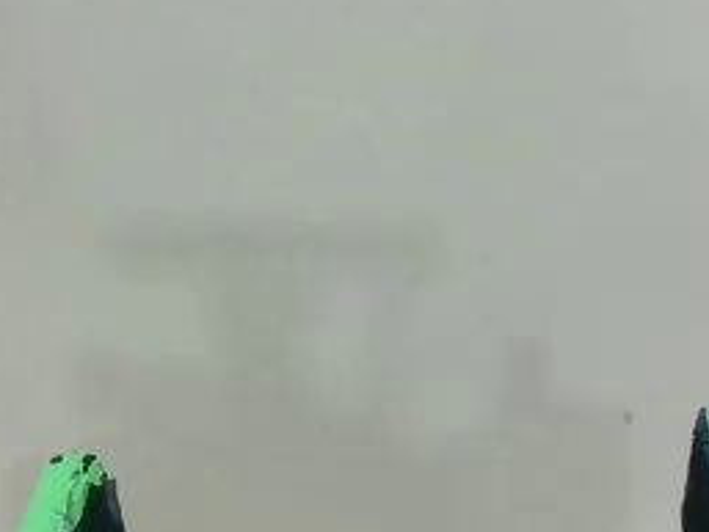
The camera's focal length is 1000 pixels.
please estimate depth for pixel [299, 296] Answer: approx. 25.9 cm
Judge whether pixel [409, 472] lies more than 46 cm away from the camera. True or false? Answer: false
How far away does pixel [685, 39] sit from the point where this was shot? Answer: approx. 27.9 cm
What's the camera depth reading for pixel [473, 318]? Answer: approx. 26.6 cm
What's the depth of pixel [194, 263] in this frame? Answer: approx. 25.5 cm
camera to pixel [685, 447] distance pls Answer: approx. 27.4 cm
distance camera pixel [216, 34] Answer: approx. 25.9 cm
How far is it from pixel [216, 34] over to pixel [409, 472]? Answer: approx. 12.8 cm
